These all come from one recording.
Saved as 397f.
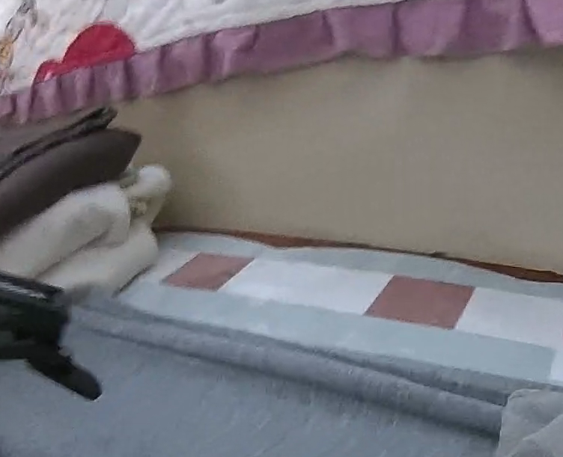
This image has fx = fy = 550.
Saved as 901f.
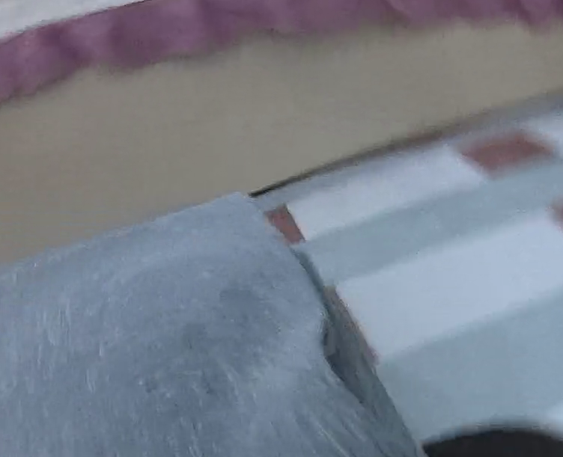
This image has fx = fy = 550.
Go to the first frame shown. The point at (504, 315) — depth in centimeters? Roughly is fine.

37 centimeters from the camera.

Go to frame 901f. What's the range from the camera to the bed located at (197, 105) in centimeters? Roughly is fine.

40 centimeters from the camera.

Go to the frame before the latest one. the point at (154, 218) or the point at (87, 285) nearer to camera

Should be the point at (87, 285).

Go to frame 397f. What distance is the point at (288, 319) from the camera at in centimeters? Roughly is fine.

Roughly 40 centimeters from the viewpoint.

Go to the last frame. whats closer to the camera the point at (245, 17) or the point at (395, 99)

I'd say the point at (245, 17).

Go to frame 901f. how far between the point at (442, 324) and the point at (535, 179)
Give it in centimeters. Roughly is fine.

That's roughly 15 centimeters.

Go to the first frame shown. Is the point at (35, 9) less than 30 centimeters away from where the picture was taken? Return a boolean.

False

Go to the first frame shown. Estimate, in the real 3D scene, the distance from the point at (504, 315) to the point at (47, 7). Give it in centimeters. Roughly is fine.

Roughly 61 centimeters.

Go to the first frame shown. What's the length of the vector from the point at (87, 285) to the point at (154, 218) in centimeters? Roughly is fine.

13 centimeters or so.

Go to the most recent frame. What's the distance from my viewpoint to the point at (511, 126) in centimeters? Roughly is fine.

Roughly 43 centimeters.

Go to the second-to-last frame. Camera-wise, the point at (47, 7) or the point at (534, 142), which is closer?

The point at (534, 142) is closer to the camera.

